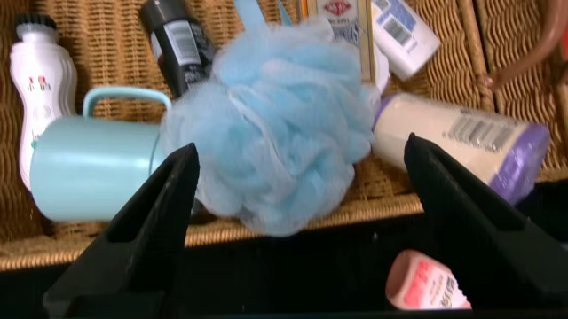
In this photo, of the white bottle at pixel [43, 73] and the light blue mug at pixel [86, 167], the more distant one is the white bottle.
